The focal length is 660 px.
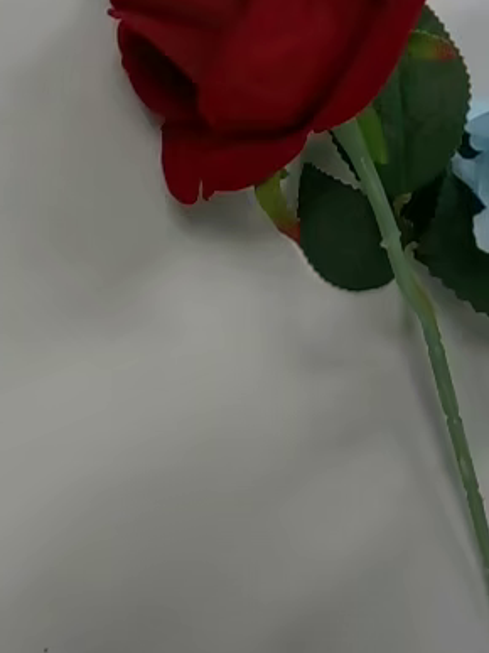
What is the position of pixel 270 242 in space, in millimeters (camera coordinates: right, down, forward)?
(8, -28, 220)

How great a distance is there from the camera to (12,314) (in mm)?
178

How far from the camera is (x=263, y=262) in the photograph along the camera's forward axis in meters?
0.22

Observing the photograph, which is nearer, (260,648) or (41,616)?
(41,616)

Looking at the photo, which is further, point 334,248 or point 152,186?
point 334,248

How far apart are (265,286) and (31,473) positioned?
0.09 meters

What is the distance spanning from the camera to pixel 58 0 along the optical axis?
0.18m

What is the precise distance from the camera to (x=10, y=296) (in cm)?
17.7

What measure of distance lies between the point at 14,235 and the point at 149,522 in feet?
0.31

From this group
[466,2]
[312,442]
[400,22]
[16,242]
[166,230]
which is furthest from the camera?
[466,2]

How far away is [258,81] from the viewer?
152 mm

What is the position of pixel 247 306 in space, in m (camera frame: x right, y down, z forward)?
(0.001, -0.006, 0.215)

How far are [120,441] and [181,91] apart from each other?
10.2 centimetres

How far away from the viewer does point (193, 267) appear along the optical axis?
0.675ft

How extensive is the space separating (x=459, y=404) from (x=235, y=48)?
173 millimetres

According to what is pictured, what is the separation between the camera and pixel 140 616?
19.7 centimetres

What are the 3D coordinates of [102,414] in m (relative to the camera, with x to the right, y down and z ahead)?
(-0.042, 0.026, 0.190)

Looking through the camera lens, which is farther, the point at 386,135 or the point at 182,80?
the point at 386,135

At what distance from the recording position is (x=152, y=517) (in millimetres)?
199

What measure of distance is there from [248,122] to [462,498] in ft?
0.59

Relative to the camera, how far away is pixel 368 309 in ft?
0.79

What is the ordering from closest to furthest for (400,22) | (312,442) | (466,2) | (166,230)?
1. (400,22)
2. (166,230)
3. (312,442)
4. (466,2)

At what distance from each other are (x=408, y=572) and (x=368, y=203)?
0.14 m
